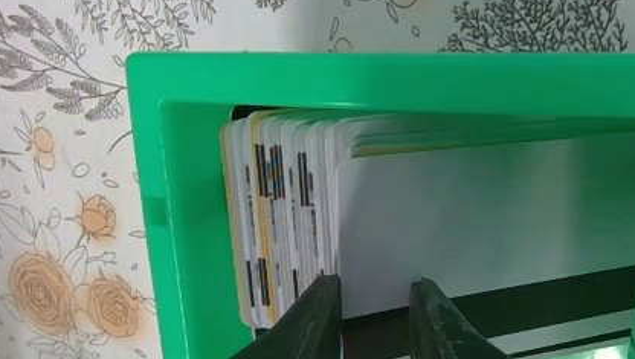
Q: When you look at this picture and think about how far things are from the camera, which would you say is nearer, the point at (289, 225) or the point at (400, 45)? Tell me briefly.
A: Going with the point at (289, 225).
Q: Find the difference in distance from the camera, the point at (283, 286) versus the point at (390, 145). Tell me briefly.
A: Around 0.020 metres, I think.
Q: Between the point at (67, 12) and the point at (451, 268), which is further from where the shot was taken? Tell me briefly.
A: The point at (67, 12) is more distant.
Q: Checking: how far is the point at (283, 286) from the point at (400, 45)? Tell me briefly.
A: approx 0.086 metres
